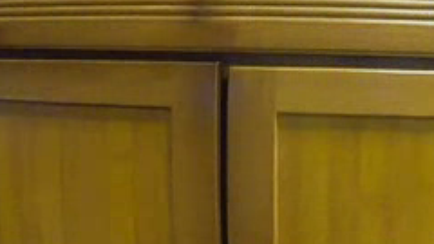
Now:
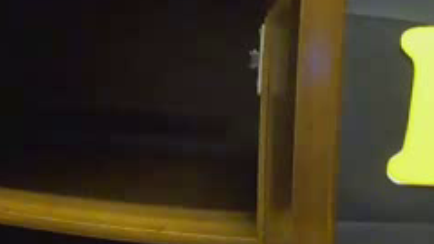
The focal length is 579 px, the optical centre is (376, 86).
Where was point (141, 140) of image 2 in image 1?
hidden
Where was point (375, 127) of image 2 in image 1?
out of view
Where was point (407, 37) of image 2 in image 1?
out of view
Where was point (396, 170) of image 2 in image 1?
out of view
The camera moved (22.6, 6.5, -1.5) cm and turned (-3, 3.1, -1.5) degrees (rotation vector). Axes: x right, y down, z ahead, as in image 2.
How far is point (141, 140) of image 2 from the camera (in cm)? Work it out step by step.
Match in image 1: hidden, so can't triangulate
Depth by eye ≈ 78.0 cm
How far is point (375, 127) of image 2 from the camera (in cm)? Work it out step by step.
Match in image 1: out of view, so can't triangulate
Depth by eye ≈ 105.2 cm
